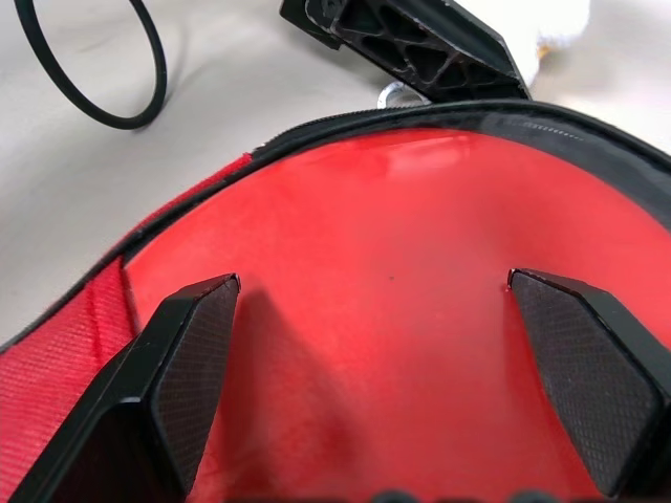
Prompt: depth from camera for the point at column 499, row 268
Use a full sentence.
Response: In camera coordinates, the point at column 499, row 268 has a depth of 10.8 centimeters.

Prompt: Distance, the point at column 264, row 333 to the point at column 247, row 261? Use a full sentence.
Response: The real-world distance between the point at column 264, row 333 and the point at column 247, row 261 is approximately 2.2 centimeters.

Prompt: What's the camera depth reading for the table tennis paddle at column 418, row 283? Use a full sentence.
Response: The table tennis paddle at column 418, row 283 lies at roughly 10.7 centimeters from the camera.

